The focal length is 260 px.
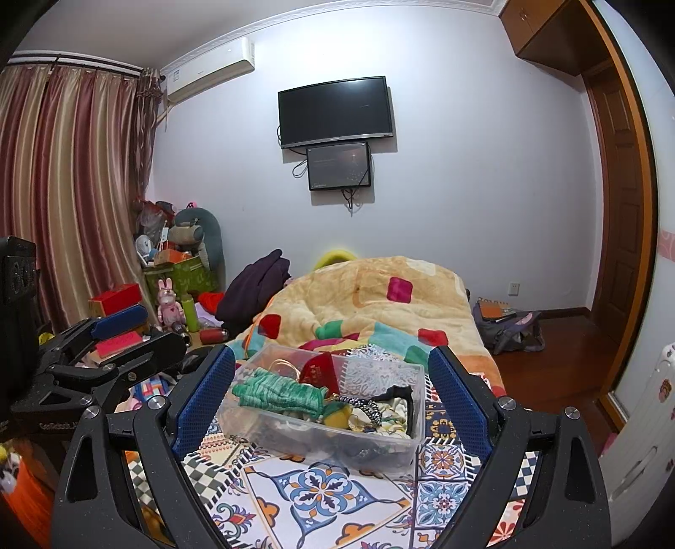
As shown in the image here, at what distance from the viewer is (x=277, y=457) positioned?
0.886 ft

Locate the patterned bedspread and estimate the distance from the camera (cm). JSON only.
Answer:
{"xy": [321, 498], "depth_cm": 21.1}

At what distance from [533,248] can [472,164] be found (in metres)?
0.741

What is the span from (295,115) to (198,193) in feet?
3.314

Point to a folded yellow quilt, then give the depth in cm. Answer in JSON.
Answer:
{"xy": [371, 296], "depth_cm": 87.2}

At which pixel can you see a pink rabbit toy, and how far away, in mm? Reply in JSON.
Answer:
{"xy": [169, 302], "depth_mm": 1099}

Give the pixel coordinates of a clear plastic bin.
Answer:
(380, 448)

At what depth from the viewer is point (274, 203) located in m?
1.751

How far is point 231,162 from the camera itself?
1.716 metres

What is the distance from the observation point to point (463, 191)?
1.447 m

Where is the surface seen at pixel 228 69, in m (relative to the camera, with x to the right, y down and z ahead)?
(-0.785, -1.631, 1.402)

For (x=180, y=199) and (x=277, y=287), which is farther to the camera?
(x=180, y=199)

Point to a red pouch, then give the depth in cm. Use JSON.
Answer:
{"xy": [321, 372], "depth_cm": 37.6}

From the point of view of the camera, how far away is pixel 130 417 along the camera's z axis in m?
0.061

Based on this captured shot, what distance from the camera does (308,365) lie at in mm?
390

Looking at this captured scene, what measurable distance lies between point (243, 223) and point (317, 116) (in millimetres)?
935

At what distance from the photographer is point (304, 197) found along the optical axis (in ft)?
5.562

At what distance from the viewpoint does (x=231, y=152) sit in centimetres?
169.2

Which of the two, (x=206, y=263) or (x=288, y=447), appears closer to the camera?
(x=288, y=447)

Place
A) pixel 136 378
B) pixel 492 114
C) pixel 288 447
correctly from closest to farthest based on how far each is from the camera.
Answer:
pixel 136 378 < pixel 288 447 < pixel 492 114

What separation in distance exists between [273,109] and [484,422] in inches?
78.22

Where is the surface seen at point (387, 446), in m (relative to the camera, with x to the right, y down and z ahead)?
(0.059, 0.170, 0.225)

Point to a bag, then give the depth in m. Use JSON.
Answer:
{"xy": [511, 330], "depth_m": 1.206}
